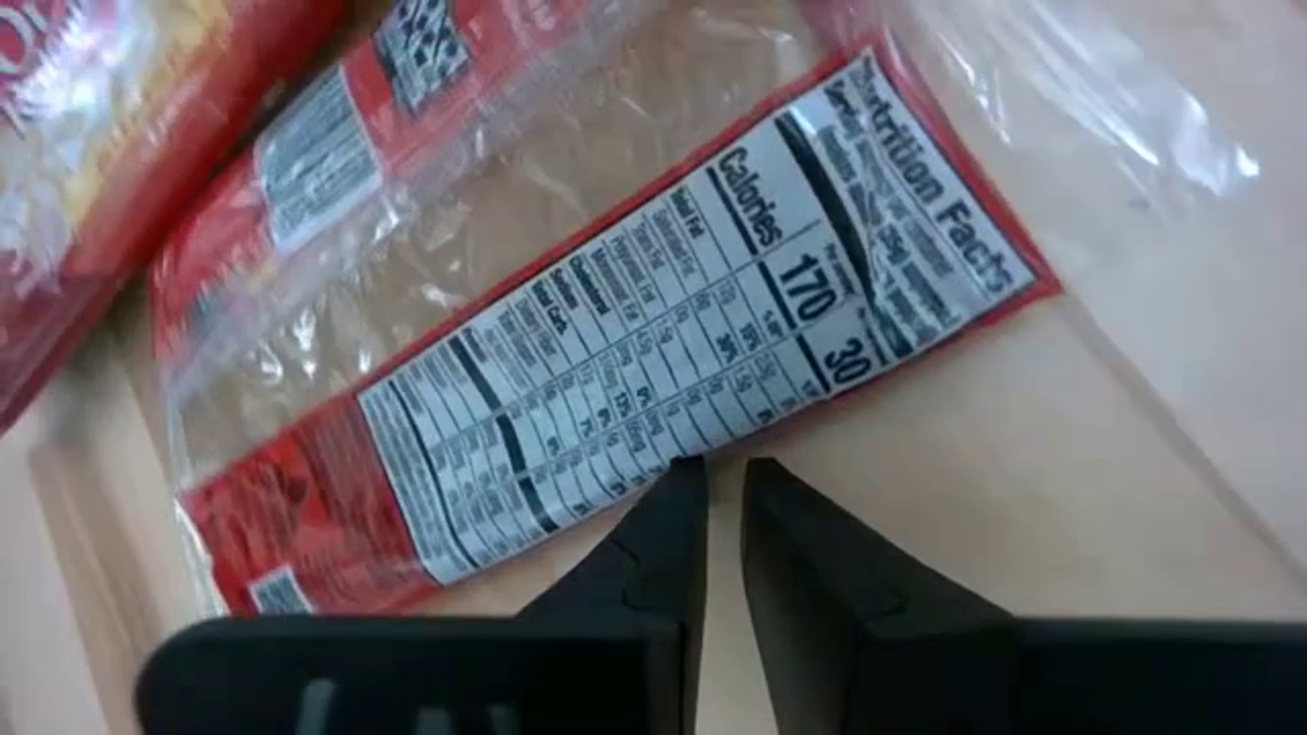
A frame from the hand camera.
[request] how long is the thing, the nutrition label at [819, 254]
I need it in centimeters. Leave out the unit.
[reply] 10.1
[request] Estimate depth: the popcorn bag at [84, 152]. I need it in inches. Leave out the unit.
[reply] 5.2
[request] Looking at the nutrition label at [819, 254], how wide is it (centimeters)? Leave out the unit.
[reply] 3.6
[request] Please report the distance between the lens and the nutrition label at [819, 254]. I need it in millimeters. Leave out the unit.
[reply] 90
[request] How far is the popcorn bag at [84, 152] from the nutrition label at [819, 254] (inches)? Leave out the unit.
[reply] 5.8
